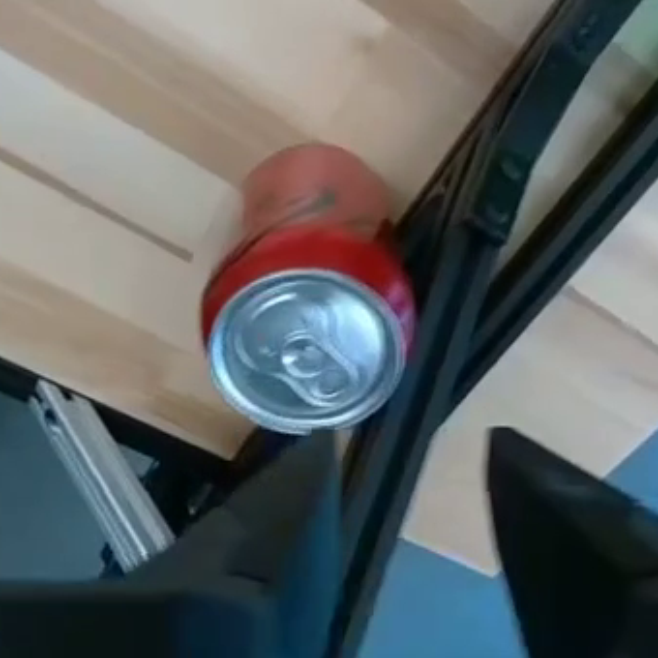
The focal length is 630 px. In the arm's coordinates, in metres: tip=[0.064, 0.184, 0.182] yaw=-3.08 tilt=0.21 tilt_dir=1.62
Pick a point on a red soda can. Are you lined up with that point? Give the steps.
Red soda can: pixel (306, 302)
Going straight down, the gripper lands at: (391, 260)
Error right in the image ≈ -0.023 m
Error up in the image ≈ -0.007 m
Image right, in the arm's axes = (cos(yaw), sin(yaw)) = (cos(-3.08), sin(-3.08)) = (-0.998, -0.062)
Image up, in the arm's axes = (-sin(yaw), cos(yaw)) = (0.062, -0.998)
Move = error right · image right + error up · image up = -0.023 · (-0.998, -0.062) + (-0.007) · (0.062, -0.998) = (0.023, 0.008) m
New position = tip + move = (0.064, 0.184) + (0.023, 0.008) = (0.087, 0.192) m
Length of the move = √(0.023² + 0.008²) = 0.024 m
Lined up (within 0.02 m)? 0.024 ≥ 0.02, so no
